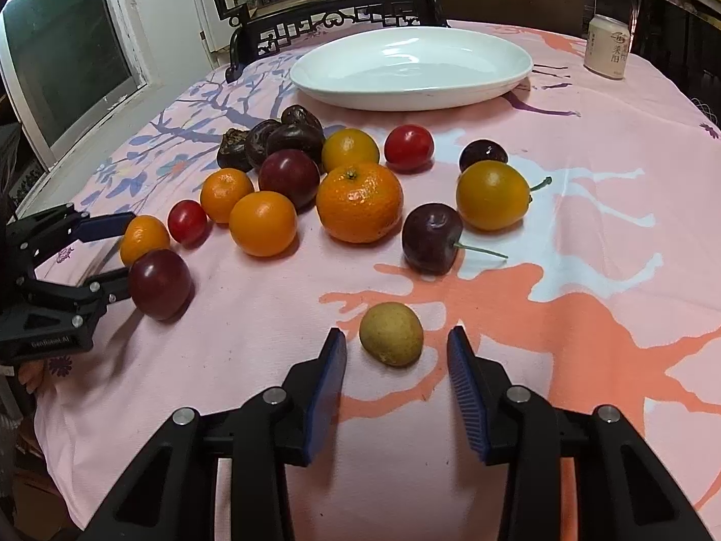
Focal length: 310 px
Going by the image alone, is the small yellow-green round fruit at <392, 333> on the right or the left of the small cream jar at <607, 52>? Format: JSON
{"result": "left"}
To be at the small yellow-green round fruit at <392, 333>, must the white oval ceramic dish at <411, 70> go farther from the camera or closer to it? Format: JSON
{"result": "closer"}
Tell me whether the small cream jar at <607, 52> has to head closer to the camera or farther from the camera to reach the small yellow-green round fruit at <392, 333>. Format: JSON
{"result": "closer"}
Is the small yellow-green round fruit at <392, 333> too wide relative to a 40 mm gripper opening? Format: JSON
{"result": false}
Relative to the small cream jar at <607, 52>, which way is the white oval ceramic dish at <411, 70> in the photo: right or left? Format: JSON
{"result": "left"}
